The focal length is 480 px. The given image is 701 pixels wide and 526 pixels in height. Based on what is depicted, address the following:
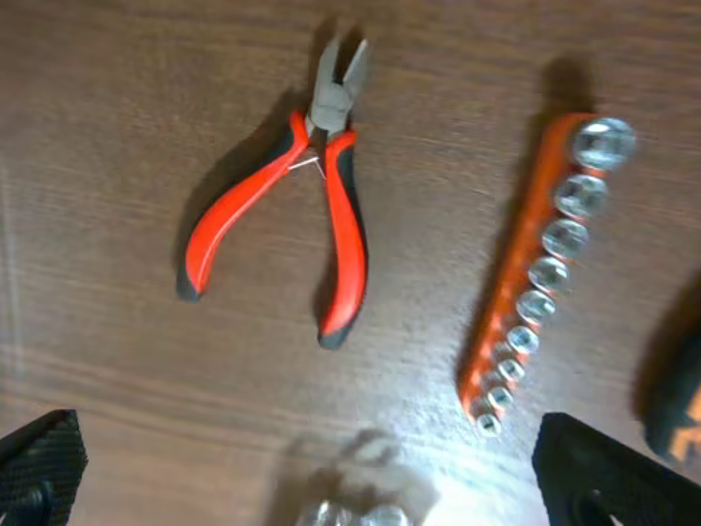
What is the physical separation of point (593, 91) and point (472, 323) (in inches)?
3.66

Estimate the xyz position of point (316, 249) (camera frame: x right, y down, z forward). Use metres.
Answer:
(-0.014, -0.005, 0.184)

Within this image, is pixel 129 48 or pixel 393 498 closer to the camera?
pixel 129 48

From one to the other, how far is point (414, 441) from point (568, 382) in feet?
0.228

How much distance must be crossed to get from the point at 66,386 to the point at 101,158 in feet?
0.355

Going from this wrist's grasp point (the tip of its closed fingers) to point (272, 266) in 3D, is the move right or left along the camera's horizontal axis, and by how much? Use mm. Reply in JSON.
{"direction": "left", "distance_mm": 22}

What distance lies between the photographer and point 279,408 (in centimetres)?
20.9

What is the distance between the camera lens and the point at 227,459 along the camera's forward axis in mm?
218

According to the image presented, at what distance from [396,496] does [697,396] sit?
0.127 m

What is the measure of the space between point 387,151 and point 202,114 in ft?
0.224

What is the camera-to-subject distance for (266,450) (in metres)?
0.216

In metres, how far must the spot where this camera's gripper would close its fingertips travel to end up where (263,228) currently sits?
0.102

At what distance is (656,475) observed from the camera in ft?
0.234

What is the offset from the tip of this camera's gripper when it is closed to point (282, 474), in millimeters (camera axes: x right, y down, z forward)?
(-23, 65, 126)

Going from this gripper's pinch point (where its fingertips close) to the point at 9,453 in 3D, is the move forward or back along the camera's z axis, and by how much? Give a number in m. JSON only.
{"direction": "back", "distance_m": 0.026}

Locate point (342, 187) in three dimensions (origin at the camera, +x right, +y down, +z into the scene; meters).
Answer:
(-0.003, -0.026, 0.164)

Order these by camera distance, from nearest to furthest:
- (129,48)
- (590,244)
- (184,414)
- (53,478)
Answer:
(53,478), (129,48), (590,244), (184,414)

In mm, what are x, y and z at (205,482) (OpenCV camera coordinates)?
(-71, 107, 223)

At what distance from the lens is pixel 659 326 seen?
0.196m

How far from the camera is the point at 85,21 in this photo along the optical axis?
0.156m

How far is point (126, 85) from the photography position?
163 mm

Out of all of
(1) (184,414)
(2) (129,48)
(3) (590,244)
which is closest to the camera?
(2) (129,48)

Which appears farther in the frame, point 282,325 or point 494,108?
point 282,325

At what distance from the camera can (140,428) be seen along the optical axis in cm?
21.3

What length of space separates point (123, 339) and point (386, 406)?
4.64 inches

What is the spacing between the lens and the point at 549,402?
0.208 meters

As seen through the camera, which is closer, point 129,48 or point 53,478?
point 53,478
